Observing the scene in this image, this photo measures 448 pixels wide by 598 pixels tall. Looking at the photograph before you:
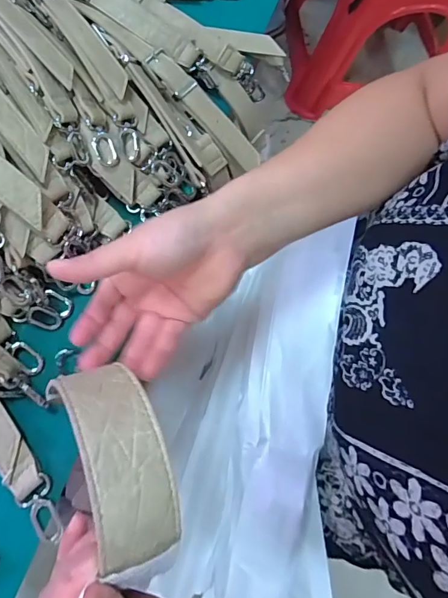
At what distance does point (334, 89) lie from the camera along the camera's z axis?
1.121 metres

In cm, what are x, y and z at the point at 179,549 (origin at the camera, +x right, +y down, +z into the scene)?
(-5.0, 22.7, 49.3)

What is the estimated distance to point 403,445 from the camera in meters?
0.261

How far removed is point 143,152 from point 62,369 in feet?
0.616

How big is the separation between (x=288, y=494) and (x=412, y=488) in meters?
0.203

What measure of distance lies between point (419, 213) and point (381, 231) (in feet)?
0.093

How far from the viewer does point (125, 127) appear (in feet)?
1.096

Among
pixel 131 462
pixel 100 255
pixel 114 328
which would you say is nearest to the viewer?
pixel 131 462

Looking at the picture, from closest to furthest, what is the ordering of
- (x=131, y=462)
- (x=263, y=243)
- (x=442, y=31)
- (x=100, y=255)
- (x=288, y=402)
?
(x=131, y=462) → (x=100, y=255) → (x=263, y=243) → (x=288, y=402) → (x=442, y=31)

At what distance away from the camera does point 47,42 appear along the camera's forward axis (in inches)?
11.64

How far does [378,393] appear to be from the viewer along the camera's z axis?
0.278 metres

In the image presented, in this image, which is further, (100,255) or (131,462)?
(100,255)

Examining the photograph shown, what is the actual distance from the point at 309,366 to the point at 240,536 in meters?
0.174

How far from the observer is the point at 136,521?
0.735 ft

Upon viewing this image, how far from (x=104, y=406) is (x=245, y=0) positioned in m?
0.453

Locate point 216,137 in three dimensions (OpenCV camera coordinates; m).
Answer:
(-0.008, -0.157, 0.388)

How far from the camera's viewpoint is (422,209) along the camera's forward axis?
10.45 inches

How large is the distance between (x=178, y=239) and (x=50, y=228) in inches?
4.27

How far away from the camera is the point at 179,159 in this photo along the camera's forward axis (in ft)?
1.223

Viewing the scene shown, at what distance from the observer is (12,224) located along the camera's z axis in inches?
11.53

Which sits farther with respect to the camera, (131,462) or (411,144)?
(411,144)

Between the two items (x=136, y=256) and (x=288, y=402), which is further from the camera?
(x=288, y=402)

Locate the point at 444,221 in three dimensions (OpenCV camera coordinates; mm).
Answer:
(120, -48, 250)
